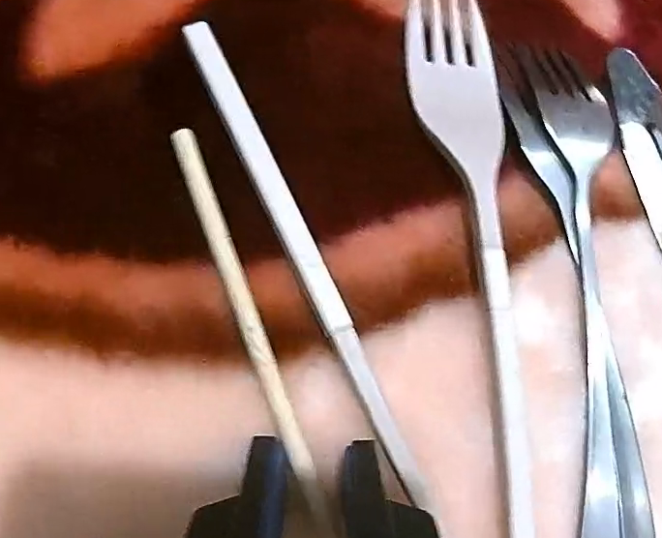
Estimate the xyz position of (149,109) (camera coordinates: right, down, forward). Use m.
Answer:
(-0.045, -0.040, 0.142)

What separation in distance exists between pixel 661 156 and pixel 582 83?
33 millimetres

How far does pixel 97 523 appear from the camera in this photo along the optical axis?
4.30 inches

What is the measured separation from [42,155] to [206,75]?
0.04 meters

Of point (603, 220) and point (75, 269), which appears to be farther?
point (603, 220)

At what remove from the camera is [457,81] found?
0.16m

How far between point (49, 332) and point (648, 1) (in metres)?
0.24

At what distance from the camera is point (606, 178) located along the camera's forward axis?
0.16 metres

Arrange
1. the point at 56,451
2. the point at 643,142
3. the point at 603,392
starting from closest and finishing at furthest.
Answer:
the point at 56,451, the point at 603,392, the point at 643,142

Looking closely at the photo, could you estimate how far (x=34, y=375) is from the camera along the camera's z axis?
117 millimetres

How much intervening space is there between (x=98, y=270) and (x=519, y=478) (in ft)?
0.34

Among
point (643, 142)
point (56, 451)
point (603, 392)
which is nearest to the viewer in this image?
point (56, 451)

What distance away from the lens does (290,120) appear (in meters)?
0.15

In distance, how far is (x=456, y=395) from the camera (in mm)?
132

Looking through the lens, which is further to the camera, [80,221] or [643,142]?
[643,142]

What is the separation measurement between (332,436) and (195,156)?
7.2cm

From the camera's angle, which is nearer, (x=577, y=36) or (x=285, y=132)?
(x=285, y=132)

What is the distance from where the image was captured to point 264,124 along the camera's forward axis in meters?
0.15

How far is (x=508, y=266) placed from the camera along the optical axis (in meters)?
0.14

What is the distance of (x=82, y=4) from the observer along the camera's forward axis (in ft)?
0.49

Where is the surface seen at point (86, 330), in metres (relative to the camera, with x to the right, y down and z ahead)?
(-0.053, 0.013, 0.123)

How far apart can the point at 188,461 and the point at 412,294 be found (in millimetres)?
63

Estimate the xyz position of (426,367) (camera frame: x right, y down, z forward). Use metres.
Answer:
(0.022, 0.022, 0.133)
